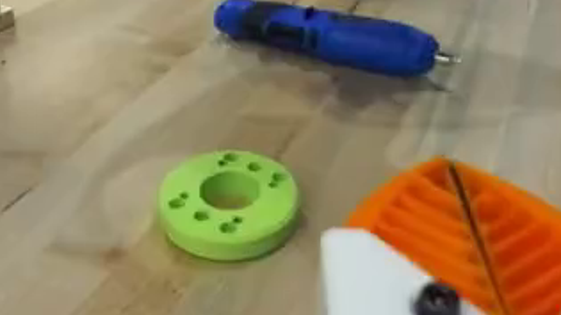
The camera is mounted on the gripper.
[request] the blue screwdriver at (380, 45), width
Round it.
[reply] Something like 4cm.
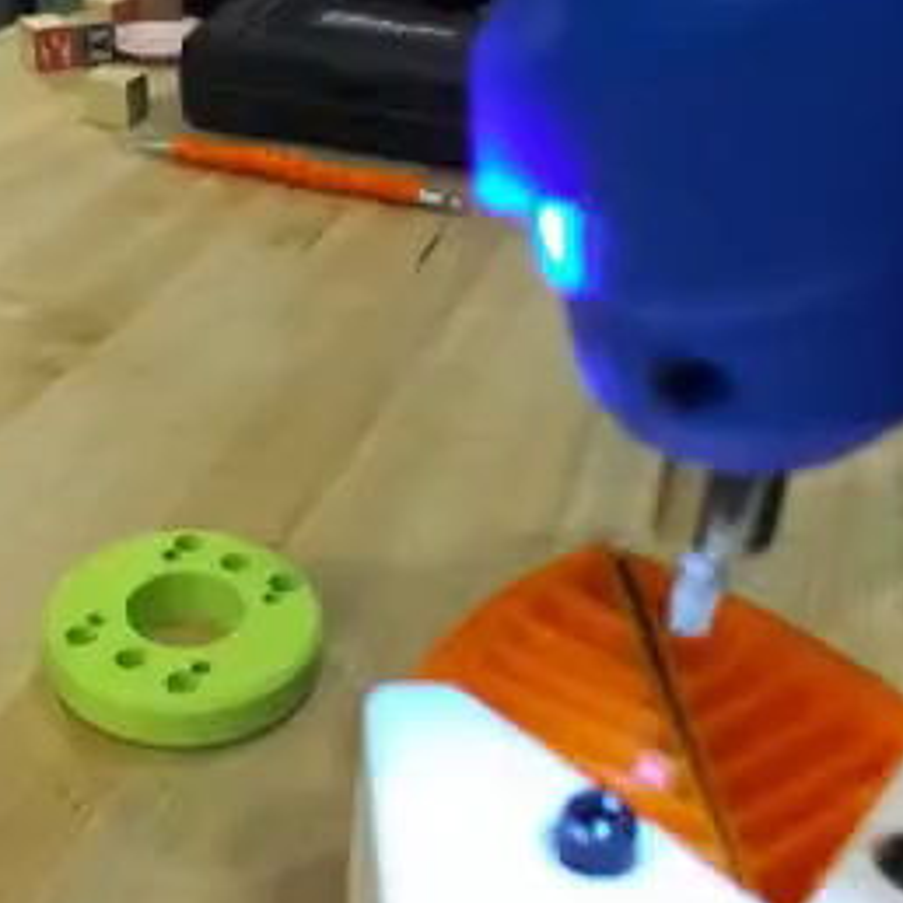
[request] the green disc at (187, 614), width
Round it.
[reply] Something like 9cm.
